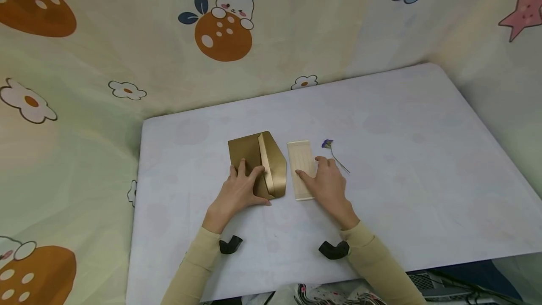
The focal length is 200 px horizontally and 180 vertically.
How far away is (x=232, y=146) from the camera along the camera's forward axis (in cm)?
59.9

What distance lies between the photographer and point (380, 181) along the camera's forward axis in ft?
1.62

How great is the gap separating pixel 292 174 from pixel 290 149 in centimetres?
8.1

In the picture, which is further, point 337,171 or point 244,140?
point 244,140

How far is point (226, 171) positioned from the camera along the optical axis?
573 millimetres

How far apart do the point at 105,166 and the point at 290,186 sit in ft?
1.57

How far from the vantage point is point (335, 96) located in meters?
0.63

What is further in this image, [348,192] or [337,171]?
[348,192]

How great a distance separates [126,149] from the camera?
1.958 feet

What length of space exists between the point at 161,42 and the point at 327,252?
0.62m

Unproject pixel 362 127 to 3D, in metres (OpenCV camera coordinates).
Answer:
(0.268, -0.080, 0.571)

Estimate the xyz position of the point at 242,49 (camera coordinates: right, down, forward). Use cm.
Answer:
(-6.8, -28.6, 49.3)

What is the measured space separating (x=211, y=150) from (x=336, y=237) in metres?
0.43

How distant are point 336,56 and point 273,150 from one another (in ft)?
1.13

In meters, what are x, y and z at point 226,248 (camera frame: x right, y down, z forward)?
(-0.095, 0.232, 0.431)

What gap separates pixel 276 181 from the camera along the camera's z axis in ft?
1.78

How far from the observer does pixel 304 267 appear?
0.46 metres

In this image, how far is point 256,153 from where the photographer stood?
0.57 metres

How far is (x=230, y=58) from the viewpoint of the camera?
0.52 meters

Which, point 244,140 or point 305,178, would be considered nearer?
point 305,178

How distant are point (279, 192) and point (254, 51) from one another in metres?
0.41

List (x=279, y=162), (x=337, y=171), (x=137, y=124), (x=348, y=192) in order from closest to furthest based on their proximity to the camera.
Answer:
1. (x=337, y=171)
2. (x=348, y=192)
3. (x=279, y=162)
4. (x=137, y=124)

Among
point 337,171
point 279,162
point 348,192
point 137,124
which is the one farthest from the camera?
point 137,124
